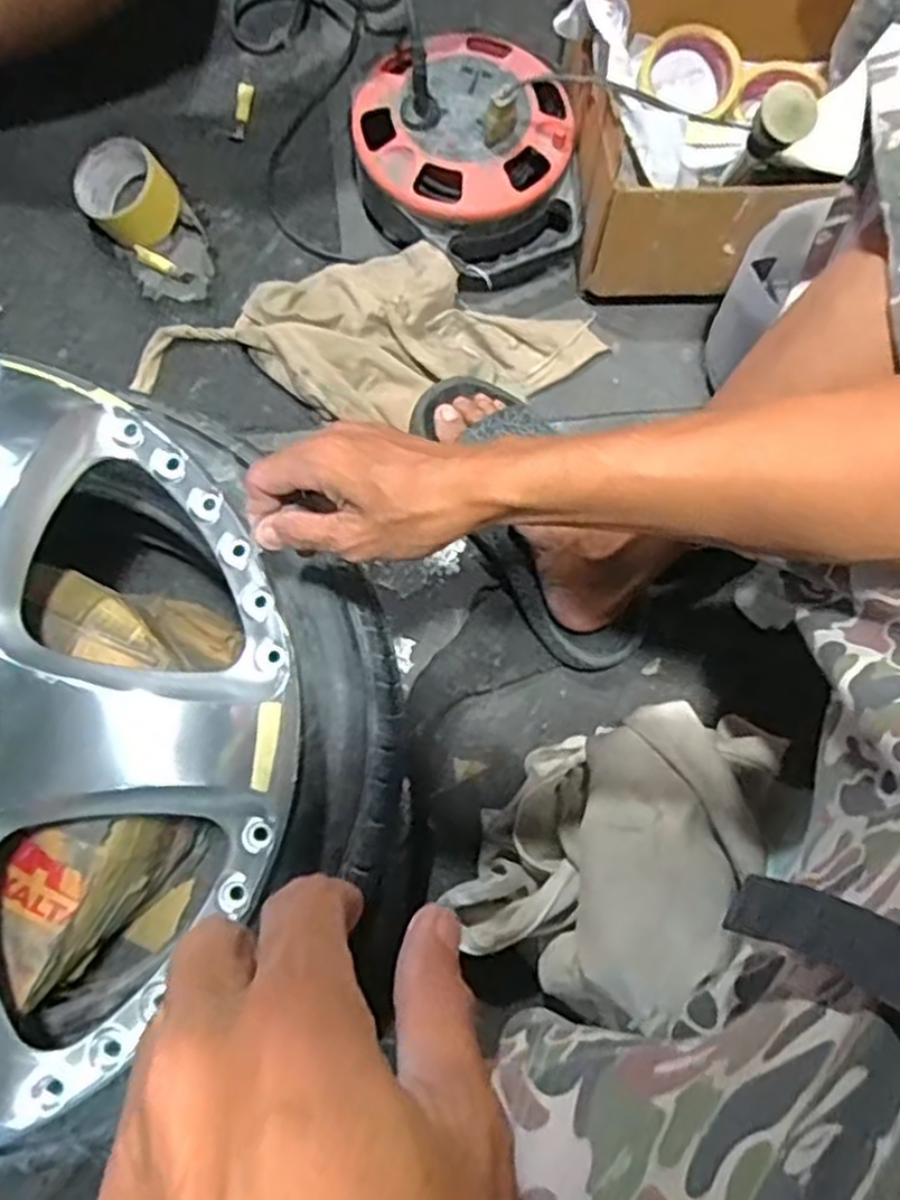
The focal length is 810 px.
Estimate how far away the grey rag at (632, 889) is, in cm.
61.0
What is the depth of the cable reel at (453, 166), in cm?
76.5
